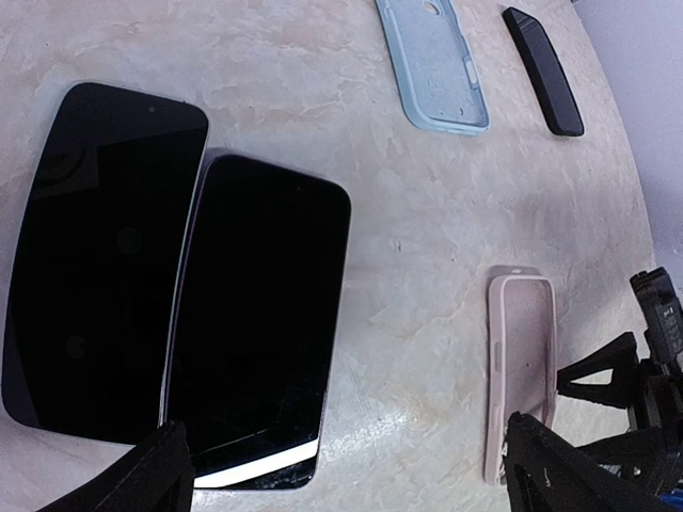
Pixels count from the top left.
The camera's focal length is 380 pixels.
### right of the claw: the black phone case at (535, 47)?
yes

### Give the depth of the black phone case relative to the camera. Reply in plain English.
In camera coordinates, the black phone case has a depth of 12.6 inches.

### Teleop question: on the wrist feed, do I drive up or down to aim at the black phone case? Reply in plain English.
In image space, the end effector points at the black phone case after moving up.

